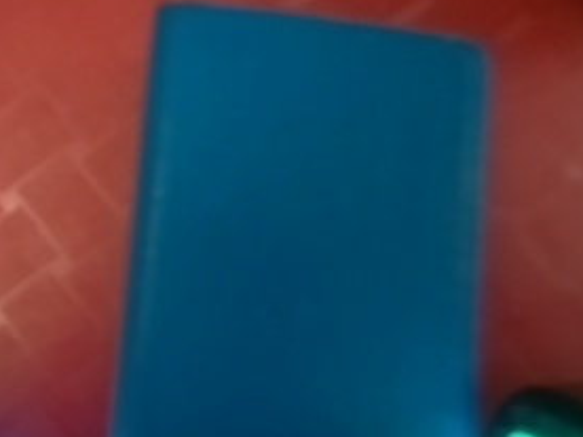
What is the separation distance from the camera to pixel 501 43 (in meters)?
0.084

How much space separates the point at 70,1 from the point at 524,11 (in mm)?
53

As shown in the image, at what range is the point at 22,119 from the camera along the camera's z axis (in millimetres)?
75

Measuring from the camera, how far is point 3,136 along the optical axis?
0.246 feet

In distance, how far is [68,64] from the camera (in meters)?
0.076

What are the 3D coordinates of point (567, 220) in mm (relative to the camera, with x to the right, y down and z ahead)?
(32, 0, 84)

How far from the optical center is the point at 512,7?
0.277 ft

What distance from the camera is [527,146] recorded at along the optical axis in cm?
8.4

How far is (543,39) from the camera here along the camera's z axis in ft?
0.278

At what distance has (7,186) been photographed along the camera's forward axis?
0.245ft

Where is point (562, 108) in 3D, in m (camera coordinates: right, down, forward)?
(0.032, -0.013, 0.084)

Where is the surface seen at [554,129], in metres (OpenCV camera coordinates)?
(0.031, -0.010, 0.084)

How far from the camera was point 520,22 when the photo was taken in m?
0.084
